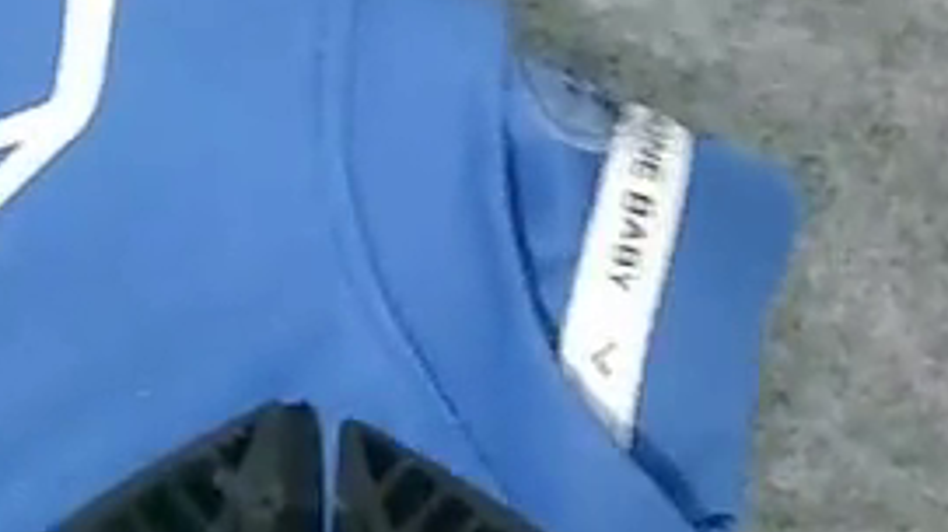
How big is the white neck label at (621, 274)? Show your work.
Actual size ≈ 3.9 cm
Edge pixels: (592, 403), (658, 116)
Apparent size = √((658 − 592)² + (403 − 116)²) = 294 px
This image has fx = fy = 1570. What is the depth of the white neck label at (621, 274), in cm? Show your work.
Distance from the camera = focal length × actual size / apparent size = 1570 × 3.9 / 294 = 20.8 cm
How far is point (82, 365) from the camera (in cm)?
21.2
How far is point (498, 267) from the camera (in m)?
0.207
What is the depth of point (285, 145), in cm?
20.9
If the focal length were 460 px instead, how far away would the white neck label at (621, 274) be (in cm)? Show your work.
Distance from the camera = focal length × actual size / apparent size = 460 × 3.9 / 294 = 6.1 cm
